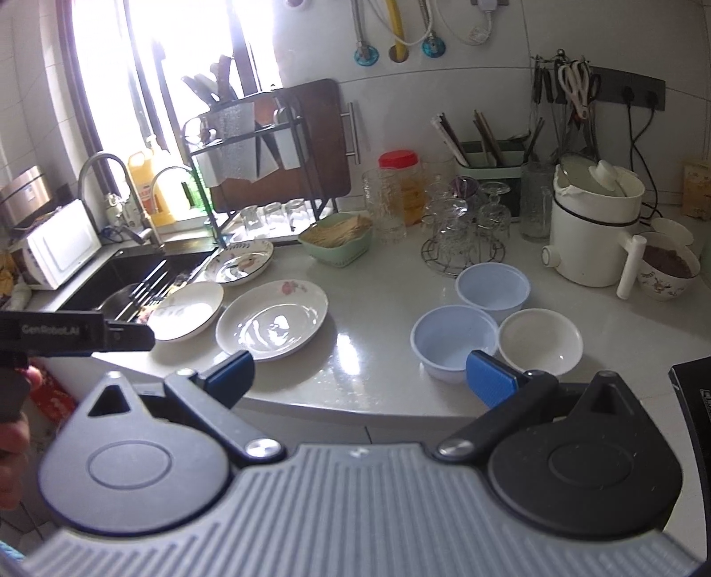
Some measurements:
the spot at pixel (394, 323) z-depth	50 centimeters
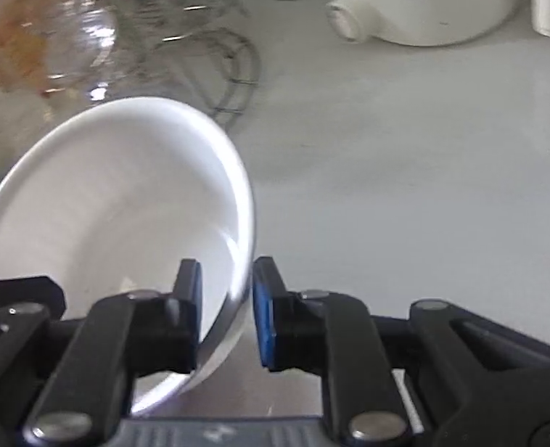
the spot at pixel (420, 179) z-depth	34 centimeters
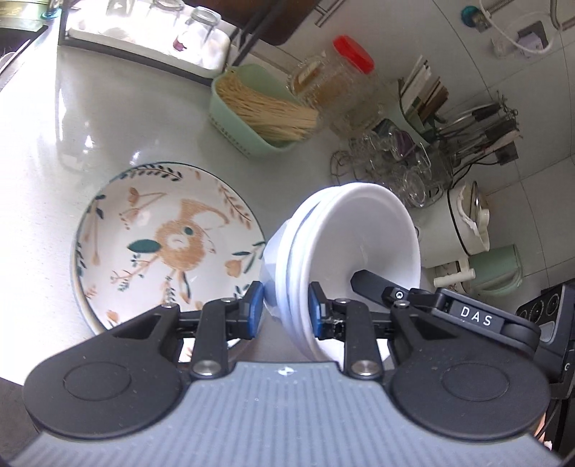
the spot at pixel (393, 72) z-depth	48 centimeters
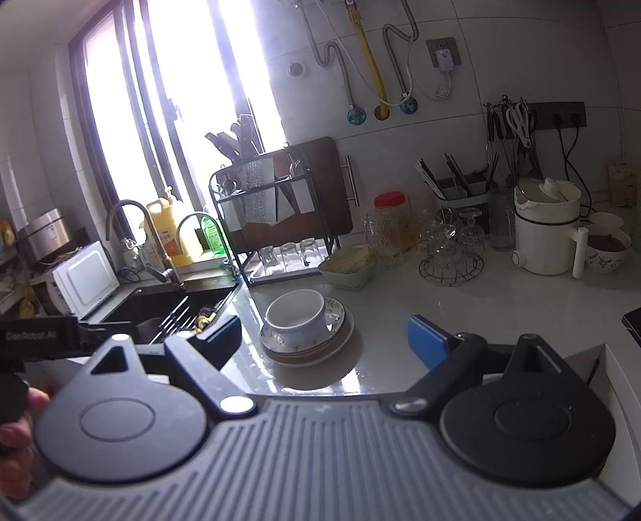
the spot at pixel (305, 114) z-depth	81 centimeters
